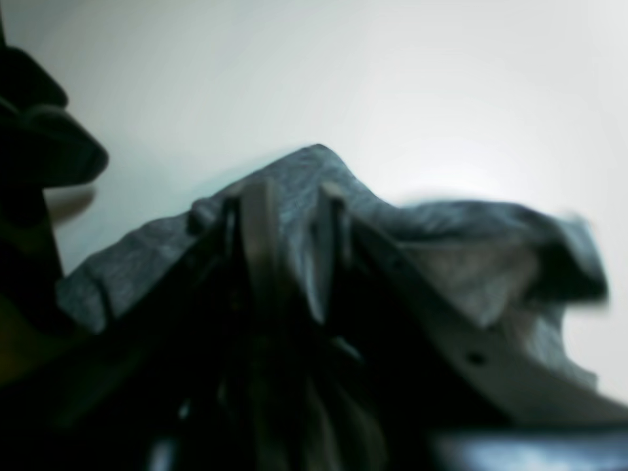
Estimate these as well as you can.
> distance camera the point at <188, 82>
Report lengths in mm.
235mm
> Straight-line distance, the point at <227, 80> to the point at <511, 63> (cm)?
19.7cm
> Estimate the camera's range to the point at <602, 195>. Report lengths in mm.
216mm
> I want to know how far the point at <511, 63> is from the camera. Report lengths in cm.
25.7cm
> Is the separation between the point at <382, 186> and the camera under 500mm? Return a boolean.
true
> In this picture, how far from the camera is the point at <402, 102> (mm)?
237mm
